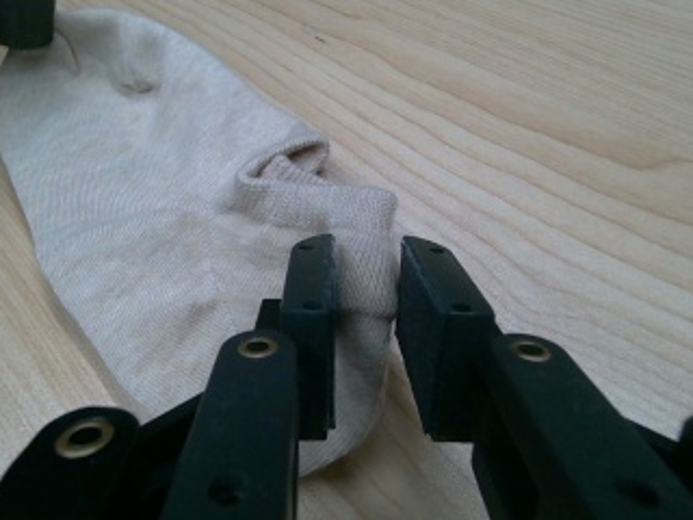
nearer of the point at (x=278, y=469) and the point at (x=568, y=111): The point at (x=278, y=469).
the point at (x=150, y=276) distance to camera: 12.0 centimeters.
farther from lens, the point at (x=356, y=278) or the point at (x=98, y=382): The point at (x=98, y=382).
